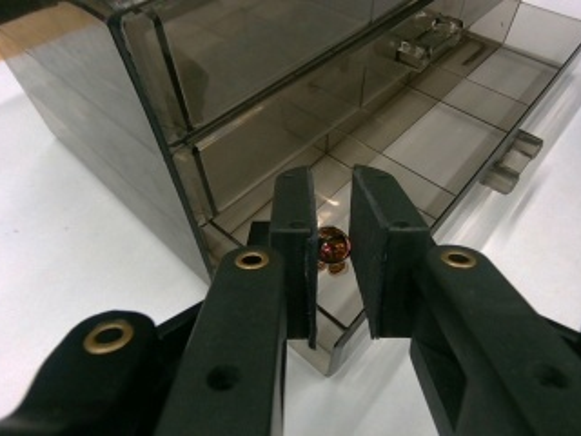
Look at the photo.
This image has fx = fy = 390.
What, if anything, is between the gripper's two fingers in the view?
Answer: A small, shiny reddish-brown object appears between the fingertips, though it isn't clear whether they are touching it.
i need the depth for point 258,277
(Unit: centimeters)
Answer: 6.4cm
The small reddish bead near 333,247 and the open bottom drawer near 452,137: which of them is farther from the lens?
Answer: the open bottom drawer
Work out which of point 37,344 and point 226,111 is closer to the camera.
Answer: point 226,111
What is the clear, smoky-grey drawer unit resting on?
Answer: It is resting on a white surface.
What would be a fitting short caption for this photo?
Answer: A black robotic gripper reaches toward a small, shiny reddish object at an open, see-through drawer.
At what distance from the camera does point 31,277 appear, in centimeters?
Answer: 15.6cm
